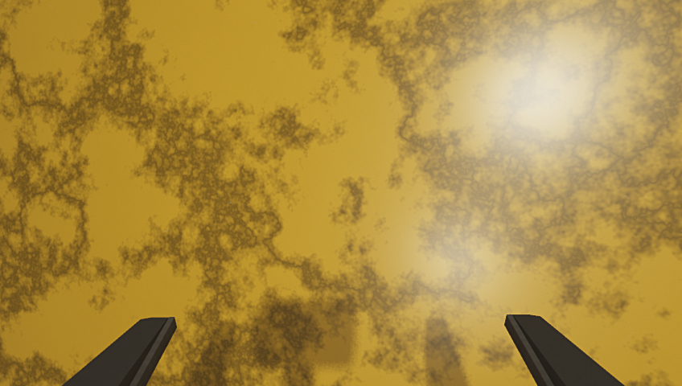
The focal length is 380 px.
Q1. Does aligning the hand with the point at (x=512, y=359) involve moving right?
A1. yes

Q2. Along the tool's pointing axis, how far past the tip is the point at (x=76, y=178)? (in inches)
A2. Looks like 7.0 in.

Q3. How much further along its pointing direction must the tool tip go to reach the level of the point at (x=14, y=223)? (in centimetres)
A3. Still 17.8 cm.

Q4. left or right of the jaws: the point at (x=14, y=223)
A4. I'd say left.

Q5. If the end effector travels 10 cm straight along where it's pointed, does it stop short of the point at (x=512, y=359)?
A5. no

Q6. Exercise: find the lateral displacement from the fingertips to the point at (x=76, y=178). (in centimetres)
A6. About 20.2 cm left.

